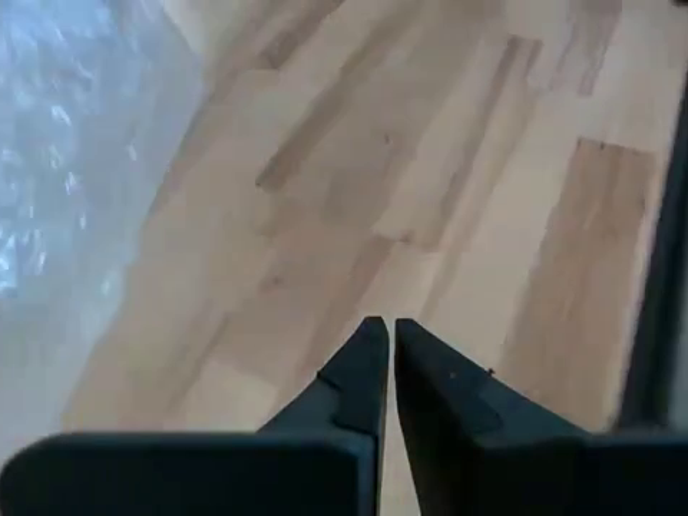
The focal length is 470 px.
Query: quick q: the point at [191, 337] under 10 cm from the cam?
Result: No.
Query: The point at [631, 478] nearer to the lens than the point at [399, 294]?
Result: Yes.
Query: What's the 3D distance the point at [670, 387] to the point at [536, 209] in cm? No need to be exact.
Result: Approx. 11 cm.
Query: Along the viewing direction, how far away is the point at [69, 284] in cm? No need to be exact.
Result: Approx. 27 cm.
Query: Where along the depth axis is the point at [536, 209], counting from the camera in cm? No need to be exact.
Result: Approx. 27 cm.
